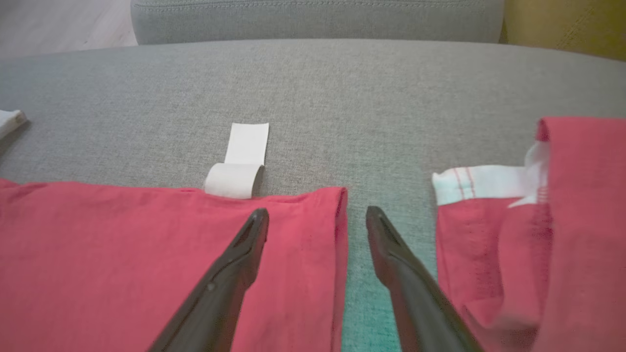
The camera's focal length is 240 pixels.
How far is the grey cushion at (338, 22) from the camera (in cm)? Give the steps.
Physical size: about 51.5 cm
Endpoints: (132, 22), (502, 22)
Apparent size = 502 - 132 = 370 px
Depth = focal length * physical size / apparent size = 240 * 51.5 / 370 = 33.4 cm
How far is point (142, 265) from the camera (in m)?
0.123
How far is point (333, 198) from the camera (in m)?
0.122
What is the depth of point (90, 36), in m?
0.914
